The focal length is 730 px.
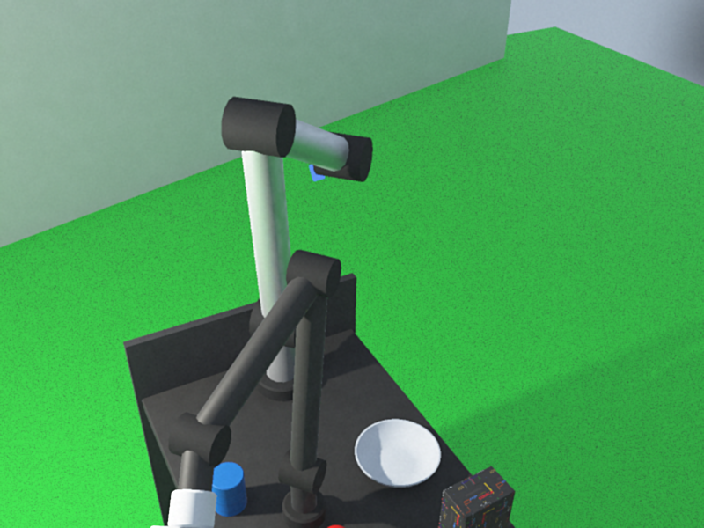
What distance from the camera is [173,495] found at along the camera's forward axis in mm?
964

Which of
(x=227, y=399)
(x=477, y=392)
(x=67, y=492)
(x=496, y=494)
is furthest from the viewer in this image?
(x=477, y=392)

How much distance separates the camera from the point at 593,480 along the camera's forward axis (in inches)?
97.72

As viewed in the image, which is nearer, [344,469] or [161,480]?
[344,469]

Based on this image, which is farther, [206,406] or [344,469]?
[344,469]

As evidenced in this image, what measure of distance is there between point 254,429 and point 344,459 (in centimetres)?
19.9

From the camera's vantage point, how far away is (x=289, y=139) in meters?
1.235

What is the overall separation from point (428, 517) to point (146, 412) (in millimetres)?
629

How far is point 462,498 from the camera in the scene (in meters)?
1.163

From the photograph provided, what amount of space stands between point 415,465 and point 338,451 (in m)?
0.156

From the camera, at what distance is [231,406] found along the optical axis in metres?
1.008

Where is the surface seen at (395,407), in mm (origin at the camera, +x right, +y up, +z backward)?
(93, -304, -1550)

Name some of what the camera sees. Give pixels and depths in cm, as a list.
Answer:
- cylinder (229, 488): 127.9 cm
- bowl (397, 453): 144.1 cm

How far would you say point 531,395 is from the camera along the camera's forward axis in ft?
9.216

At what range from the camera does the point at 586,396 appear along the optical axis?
110.56 inches

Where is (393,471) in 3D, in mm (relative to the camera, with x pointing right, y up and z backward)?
(81, -399, -1405)

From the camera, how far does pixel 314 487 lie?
123.2 centimetres

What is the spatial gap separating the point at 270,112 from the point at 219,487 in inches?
25.72
